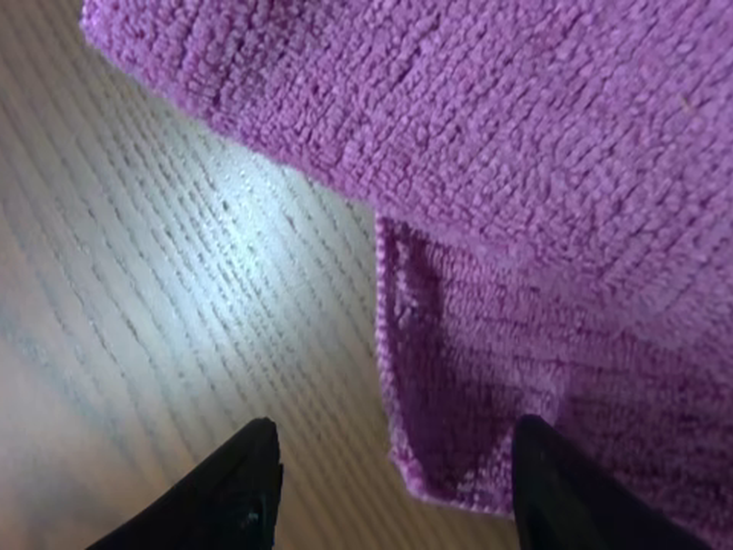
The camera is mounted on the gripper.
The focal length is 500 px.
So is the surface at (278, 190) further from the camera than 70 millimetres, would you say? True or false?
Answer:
true
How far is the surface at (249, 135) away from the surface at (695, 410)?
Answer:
101 millimetres
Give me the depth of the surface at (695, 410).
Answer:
90 millimetres
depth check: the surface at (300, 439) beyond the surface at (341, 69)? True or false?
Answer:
true
